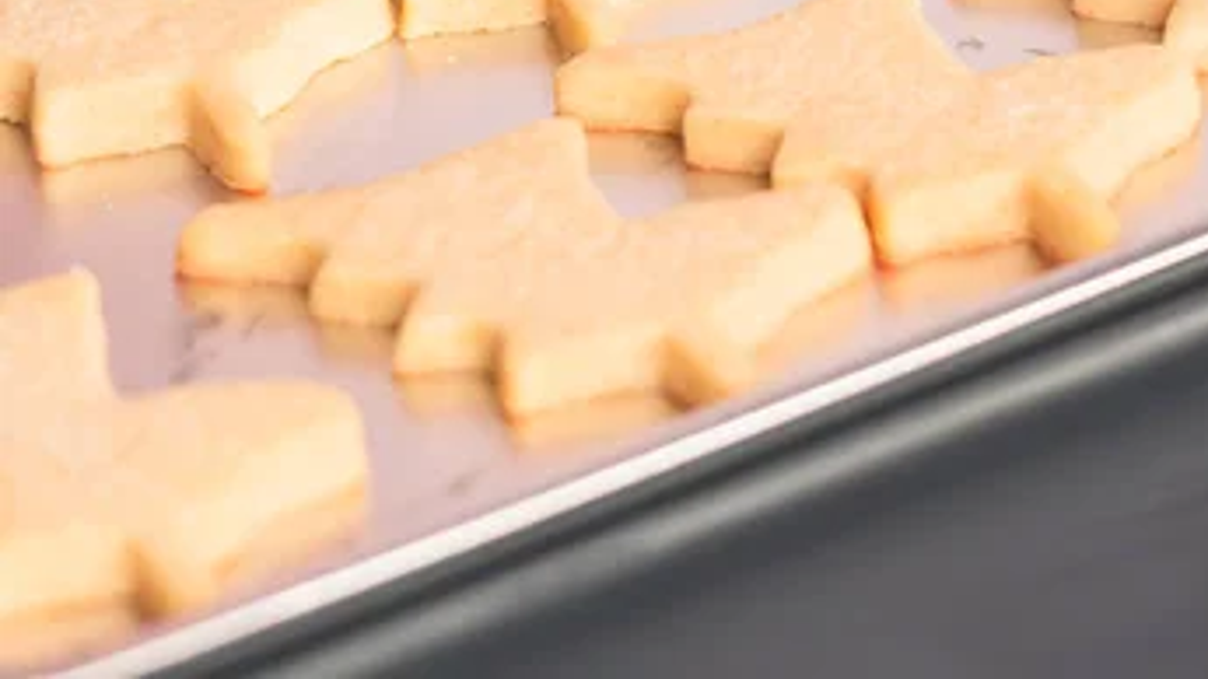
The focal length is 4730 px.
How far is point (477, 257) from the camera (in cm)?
59.9
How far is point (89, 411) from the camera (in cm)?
57.2
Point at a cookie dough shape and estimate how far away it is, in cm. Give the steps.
Position in the image: (544, 267)
Endpoints: (180, 246), (852, 281)
Size in the image = √((852 − 180)² + (281 − 246)²) = 673 px
Physical size ≈ 8.5 cm
Distance from the camera = focal length × physical size ÷ size in the image = 4730 × 8.5 ÷ 673 = 59.7 cm
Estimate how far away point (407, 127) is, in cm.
65.5
